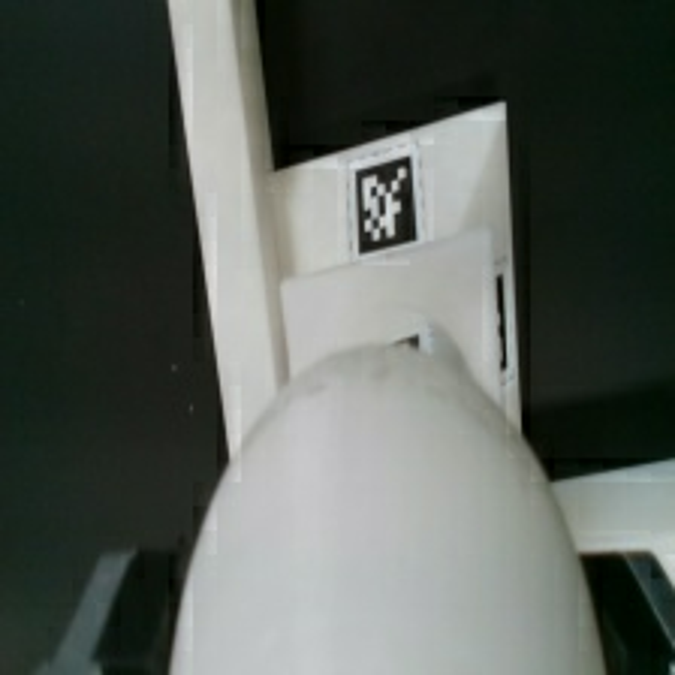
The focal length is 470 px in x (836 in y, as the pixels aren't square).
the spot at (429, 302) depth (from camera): 127 mm.
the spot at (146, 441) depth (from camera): 214 mm.
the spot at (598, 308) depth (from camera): 184 mm.
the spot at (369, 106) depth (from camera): 183 mm.
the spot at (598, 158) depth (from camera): 176 mm.
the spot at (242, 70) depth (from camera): 162 mm.
